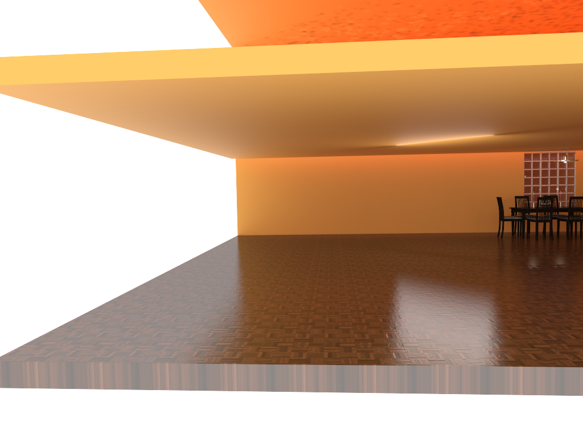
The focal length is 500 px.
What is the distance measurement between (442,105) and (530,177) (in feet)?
25.8

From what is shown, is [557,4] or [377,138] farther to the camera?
[557,4]

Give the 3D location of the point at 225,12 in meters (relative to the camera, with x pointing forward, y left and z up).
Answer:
(8.97, 1.17, 3.67)

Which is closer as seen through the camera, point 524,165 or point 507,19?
point 507,19

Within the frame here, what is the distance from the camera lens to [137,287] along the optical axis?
218 inches

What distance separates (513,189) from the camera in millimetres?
10992

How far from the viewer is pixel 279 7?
8800mm

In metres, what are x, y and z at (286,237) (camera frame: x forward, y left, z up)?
(10.83, 0.10, -0.40)

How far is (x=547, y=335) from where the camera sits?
3524 mm

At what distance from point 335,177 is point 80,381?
8.68 metres

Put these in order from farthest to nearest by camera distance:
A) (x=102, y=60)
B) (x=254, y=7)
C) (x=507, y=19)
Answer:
1. (x=507, y=19)
2. (x=254, y=7)
3. (x=102, y=60)

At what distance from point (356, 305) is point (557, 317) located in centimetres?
160

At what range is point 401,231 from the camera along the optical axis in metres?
11.2

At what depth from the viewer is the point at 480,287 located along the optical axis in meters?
5.18

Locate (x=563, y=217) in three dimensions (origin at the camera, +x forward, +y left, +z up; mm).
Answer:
(9536, -5146, 27)

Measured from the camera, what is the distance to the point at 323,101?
12.7ft

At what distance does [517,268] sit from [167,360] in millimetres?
4807

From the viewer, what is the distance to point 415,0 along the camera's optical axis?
8601mm

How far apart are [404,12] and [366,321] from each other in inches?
278

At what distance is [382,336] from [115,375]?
5.88 ft

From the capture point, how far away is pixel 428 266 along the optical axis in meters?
6.59

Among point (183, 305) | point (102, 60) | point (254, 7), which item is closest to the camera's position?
point (102, 60)

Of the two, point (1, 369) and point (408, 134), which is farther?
point (408, 134)
